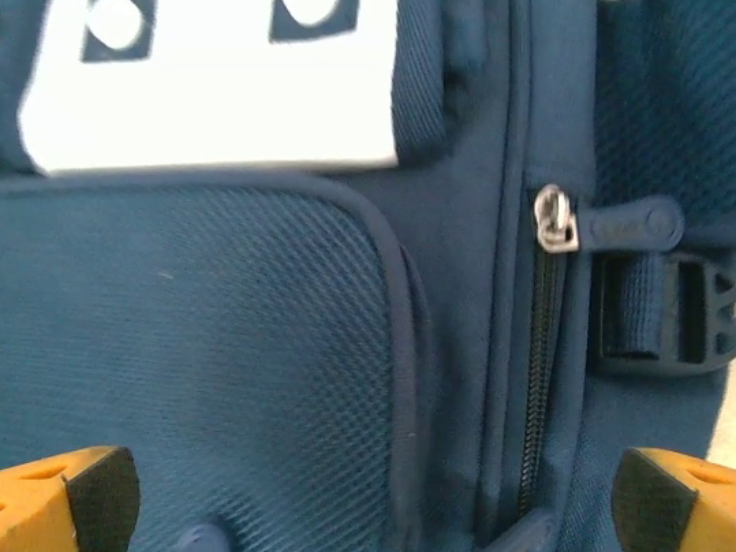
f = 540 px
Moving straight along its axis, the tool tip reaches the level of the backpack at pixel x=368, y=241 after 1.5 in.
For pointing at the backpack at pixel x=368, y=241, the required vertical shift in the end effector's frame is up.
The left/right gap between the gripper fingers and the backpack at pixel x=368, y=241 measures 0.1 in to the left.
